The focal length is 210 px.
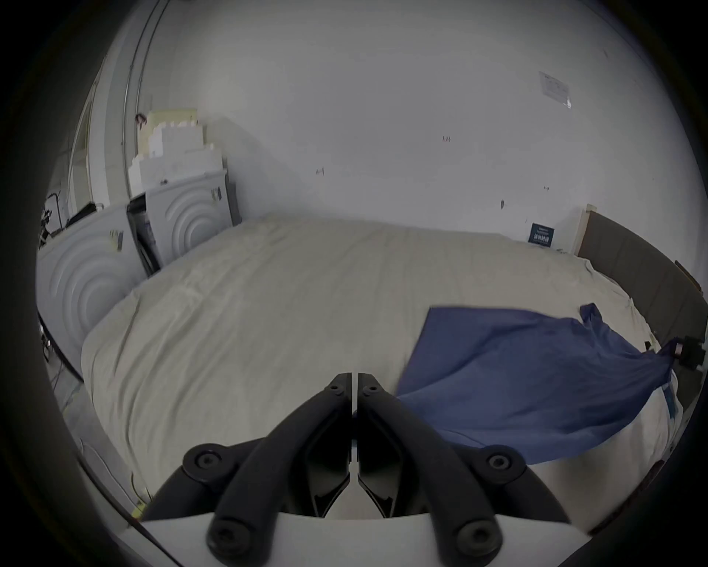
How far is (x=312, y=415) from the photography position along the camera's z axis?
0.068 metres

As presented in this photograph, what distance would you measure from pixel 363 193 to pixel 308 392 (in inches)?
39.34

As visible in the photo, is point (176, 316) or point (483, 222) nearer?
point (176, 316)

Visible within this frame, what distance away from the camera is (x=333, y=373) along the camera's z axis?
0.303m

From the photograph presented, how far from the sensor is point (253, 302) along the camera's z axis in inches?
17.48

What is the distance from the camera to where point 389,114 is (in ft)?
2.591

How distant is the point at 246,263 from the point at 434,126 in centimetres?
101.9

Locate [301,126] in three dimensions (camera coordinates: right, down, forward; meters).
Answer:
(-0.286, -0.855, 0.902)

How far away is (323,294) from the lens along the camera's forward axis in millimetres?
474

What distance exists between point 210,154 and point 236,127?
254 mm

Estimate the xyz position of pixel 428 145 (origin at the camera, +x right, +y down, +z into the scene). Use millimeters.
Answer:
(357, -670, 832)

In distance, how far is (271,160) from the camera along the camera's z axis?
1034mm

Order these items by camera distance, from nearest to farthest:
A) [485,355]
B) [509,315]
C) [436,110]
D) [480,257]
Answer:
[485,355] → [509,315] → [480,257] → [436,110]

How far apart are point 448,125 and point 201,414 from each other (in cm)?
129.0

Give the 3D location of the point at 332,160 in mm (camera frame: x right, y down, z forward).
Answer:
(-119, -655, 977)

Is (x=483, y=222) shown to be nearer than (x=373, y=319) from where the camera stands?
No

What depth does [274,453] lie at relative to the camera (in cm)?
4.6

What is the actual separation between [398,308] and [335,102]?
1.064 metres

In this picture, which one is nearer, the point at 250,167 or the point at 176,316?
the point at 176,316

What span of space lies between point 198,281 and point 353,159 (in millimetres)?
897

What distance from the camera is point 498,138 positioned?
0.702 meters

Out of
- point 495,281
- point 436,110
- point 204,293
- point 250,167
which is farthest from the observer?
point 250,167

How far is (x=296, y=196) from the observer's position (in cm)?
112.7
